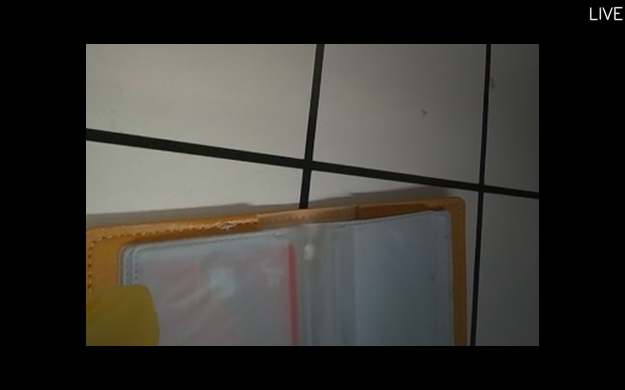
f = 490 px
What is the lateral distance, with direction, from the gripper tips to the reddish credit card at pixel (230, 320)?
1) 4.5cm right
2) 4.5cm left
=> 2)
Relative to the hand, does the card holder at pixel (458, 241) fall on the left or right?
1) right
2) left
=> 1)
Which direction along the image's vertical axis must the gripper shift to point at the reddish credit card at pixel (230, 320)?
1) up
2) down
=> 2)
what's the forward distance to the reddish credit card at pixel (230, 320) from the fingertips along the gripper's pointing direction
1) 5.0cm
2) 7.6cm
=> 1)
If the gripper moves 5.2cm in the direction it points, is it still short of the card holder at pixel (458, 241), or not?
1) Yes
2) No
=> 1)
